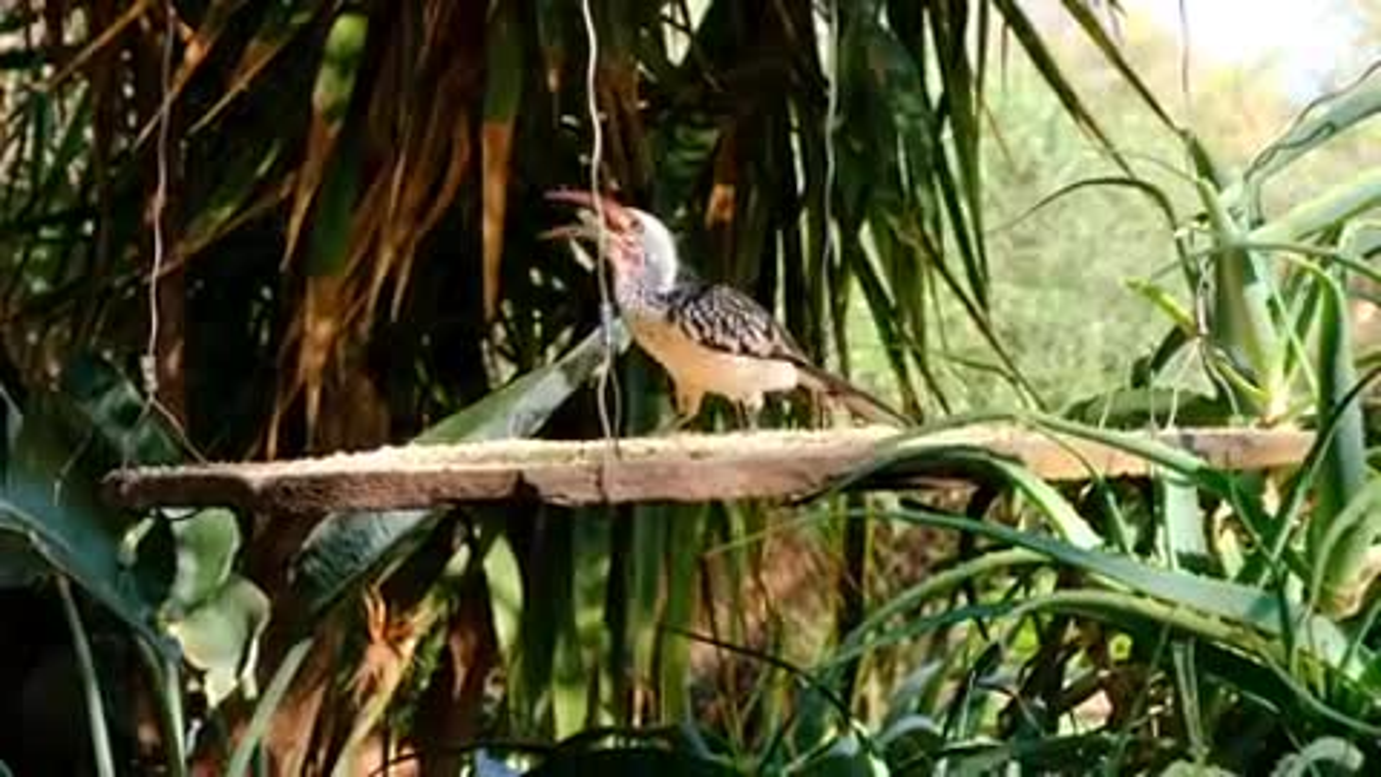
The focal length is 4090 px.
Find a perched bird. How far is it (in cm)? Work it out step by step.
Position in the image: (703, 320)
Edges: (550, 197), (904, 424)
Span in the image = √((904 - 550)² + (424 - 197)²) = 421 px
Real span ≈ 40.5 cm
Depth = focal length · real span / span in the image = 4090 · 40.5 / 421 = 393.5 cm
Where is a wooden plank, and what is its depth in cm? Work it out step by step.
Position in the image: (640, 470)
Edges: (113, 487), (1304, 444)
Span in the image = √((1304 - 113)² + (487 - 444)²) = 1192 px
Real span ≈ 94.0 cm
Depth = focal length · real span / span in the image = 4090 · 94.0 / 1192 = 322.5 cm
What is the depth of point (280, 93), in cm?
509.4
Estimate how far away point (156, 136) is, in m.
5.067
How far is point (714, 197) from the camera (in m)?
5.239
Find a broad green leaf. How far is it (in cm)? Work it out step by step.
Position in the image: (1178, 591)
Edges: (855, 516), (1368, 654)
Span in the image = √((1368 - 855)² + (654 - 516)²) = 531 px
Real span ≈ 37.7 cm
Depth = focal length · real span / span in the image = 4090 · 37.7 / 531 = 290.4 cm
